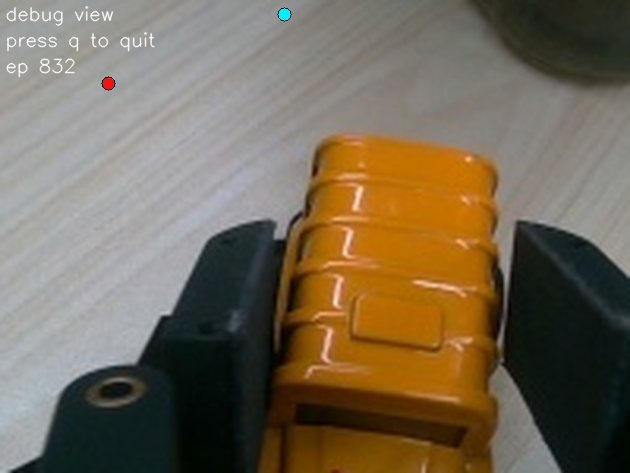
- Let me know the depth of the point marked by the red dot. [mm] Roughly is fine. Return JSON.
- {"estimate_mm": 160}
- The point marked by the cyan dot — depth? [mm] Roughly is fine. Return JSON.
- {"estimate_mm": 175}
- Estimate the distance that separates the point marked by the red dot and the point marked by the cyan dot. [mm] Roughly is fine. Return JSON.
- {"estimate_mm": 48}
